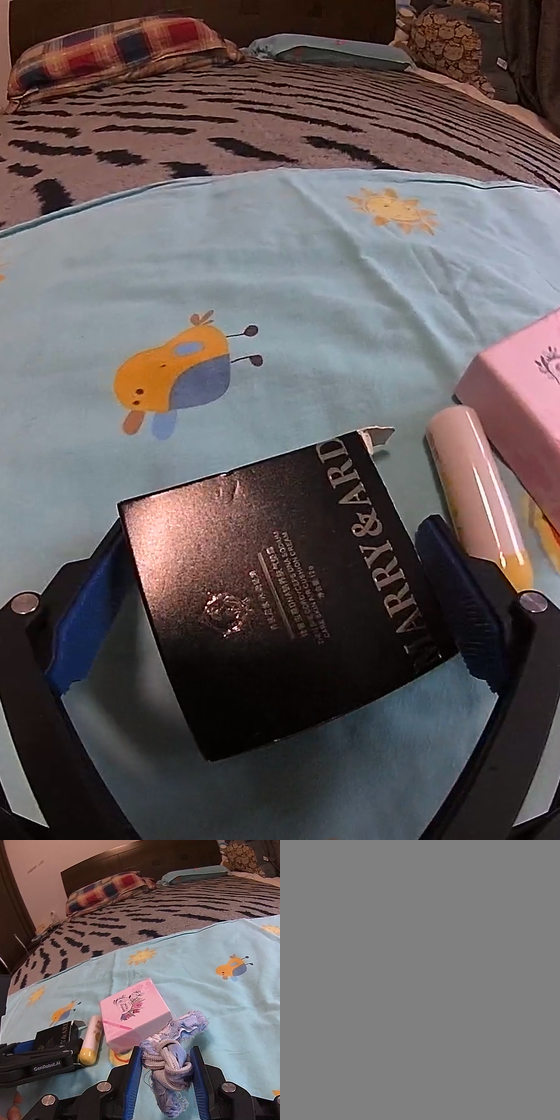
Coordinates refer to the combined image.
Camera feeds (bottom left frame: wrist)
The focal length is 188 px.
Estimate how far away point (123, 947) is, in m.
0.431
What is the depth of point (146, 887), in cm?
111.6
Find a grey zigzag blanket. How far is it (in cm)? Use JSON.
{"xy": [180, 907], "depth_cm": 59.6}
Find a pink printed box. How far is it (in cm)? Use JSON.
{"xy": [134, 1016], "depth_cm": 19.7}
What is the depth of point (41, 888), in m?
1.292
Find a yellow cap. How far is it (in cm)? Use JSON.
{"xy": [87, 1056], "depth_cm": 19.3}
